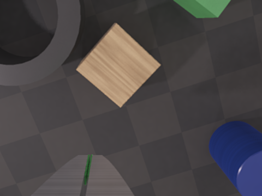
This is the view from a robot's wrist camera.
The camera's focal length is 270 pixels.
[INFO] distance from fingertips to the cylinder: 13.0 cm
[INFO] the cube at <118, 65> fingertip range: 7.3 cm
